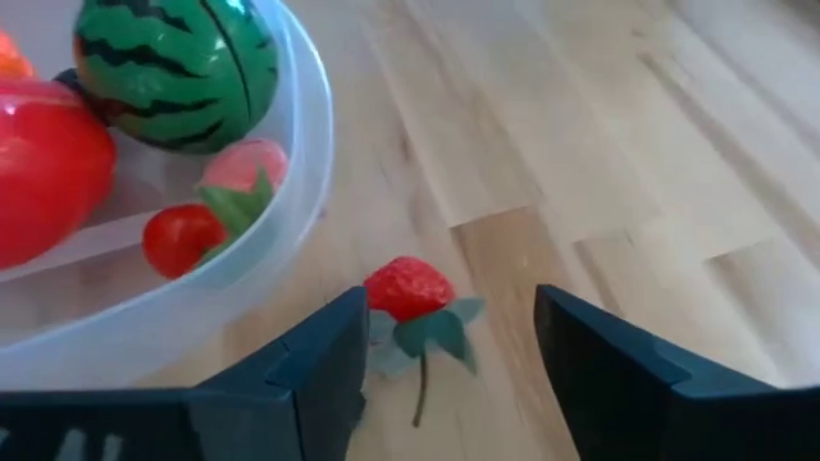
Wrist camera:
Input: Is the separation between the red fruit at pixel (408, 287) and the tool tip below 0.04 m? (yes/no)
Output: Yes.
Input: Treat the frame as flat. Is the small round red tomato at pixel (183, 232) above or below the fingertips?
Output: In the frame, the small round red tomato at pixel (183, 232) is above the fingertips.
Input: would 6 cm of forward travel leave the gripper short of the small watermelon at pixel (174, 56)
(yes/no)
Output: No.
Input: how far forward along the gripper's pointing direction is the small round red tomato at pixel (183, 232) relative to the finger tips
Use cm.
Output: Roughly 2 cm ahead of the tips.
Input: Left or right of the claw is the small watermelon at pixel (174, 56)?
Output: Left, as far as I can tell.
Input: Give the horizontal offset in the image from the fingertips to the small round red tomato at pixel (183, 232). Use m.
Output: Around 0.08 m to the left.
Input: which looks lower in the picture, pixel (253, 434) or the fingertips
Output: Pixel (253, 434) is lower in the picture.
